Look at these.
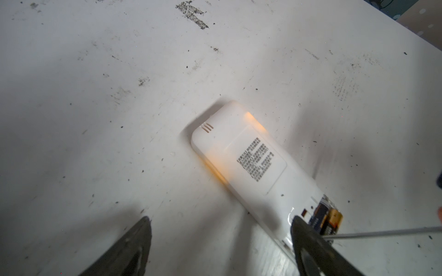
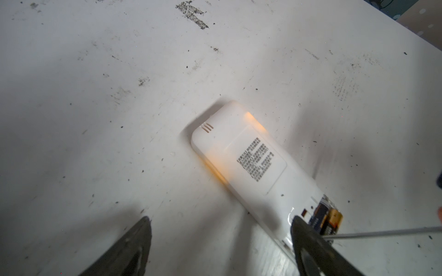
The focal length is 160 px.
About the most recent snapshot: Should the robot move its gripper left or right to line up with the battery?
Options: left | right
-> right
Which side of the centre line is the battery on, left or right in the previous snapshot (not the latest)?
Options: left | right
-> right
